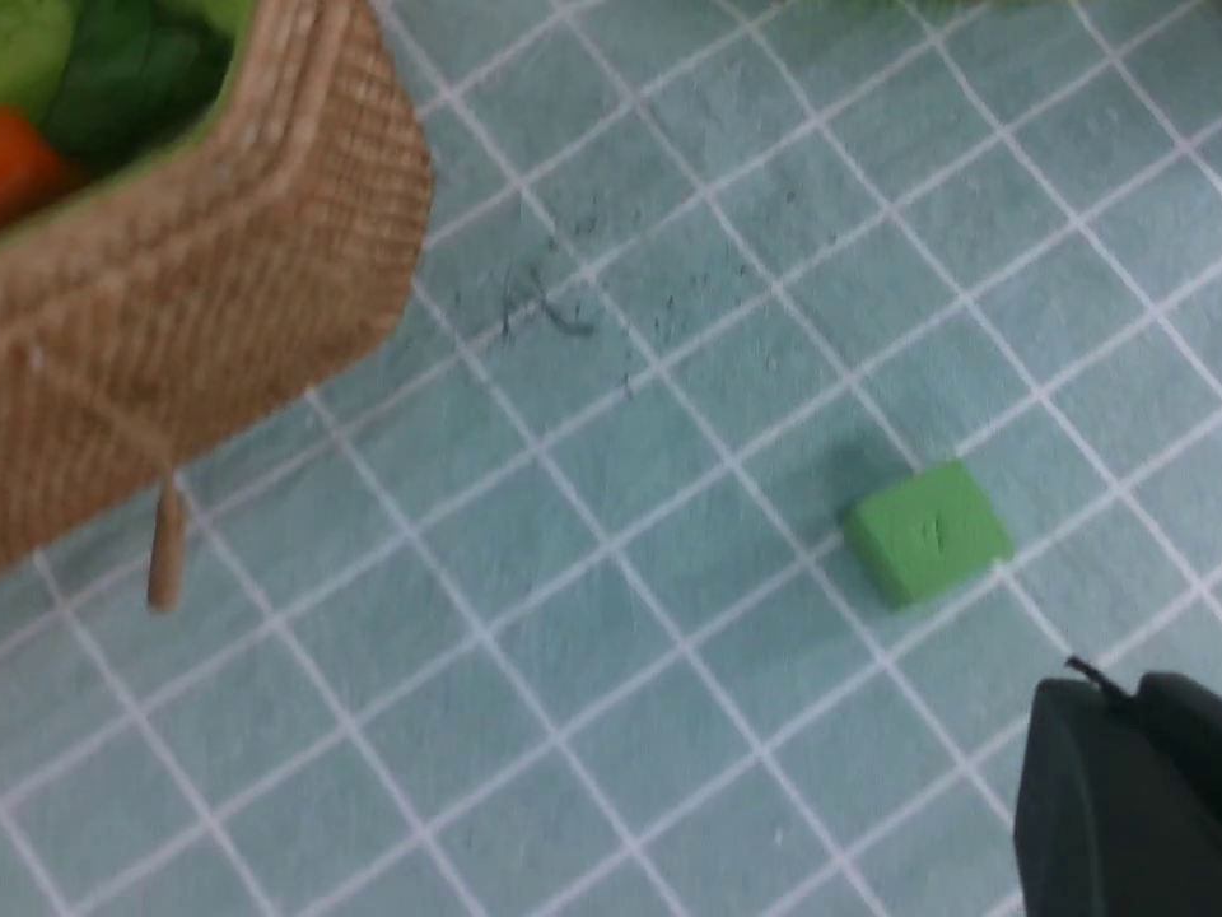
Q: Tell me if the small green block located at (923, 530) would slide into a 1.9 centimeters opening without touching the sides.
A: no
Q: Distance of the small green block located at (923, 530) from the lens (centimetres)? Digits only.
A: 33.7
